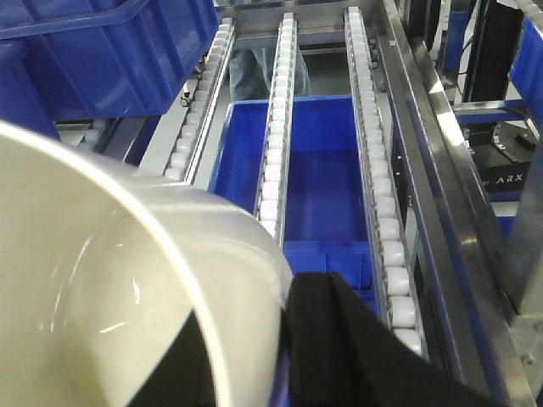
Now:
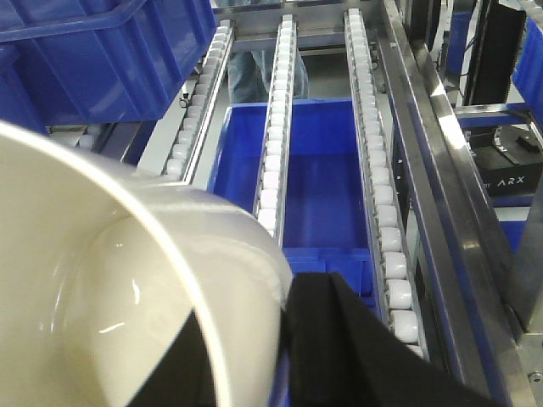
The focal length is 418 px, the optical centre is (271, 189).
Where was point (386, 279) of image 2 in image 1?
[384, 267]
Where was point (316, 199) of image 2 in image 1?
[317, 195]
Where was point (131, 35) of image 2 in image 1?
[136, 31]
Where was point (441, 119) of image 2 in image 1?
[440, 116]
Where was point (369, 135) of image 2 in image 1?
[368, 129]
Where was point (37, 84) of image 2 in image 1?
[44, 79]
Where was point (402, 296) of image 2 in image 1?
[400, 283]
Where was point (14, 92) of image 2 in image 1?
[23, 87]
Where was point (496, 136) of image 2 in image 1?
[495, 134]
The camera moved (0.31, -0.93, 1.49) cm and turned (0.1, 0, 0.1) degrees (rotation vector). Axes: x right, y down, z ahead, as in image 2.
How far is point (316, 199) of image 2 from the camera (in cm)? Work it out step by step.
In image 1: (317, 195)
Lens distortion: small
Without the rotation = (317, 195) rotated by (-0.1, 0, -0.1) degrees = (317, 196)
Shift in y = 196 - 199 = -3 px, too small to triangulate
Depth ≈ 101.3 cm
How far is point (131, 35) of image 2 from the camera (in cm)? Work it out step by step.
In image 1: (136, 31)
Lens distortion: small
Without the rotation = (136, 31) rotated by (-0.1, 0, -0.1) degrees = (136, 32)
Shift in x = 136 - 131 = 5 px, too small to triangulate
Depth ≈ 56.8 cm
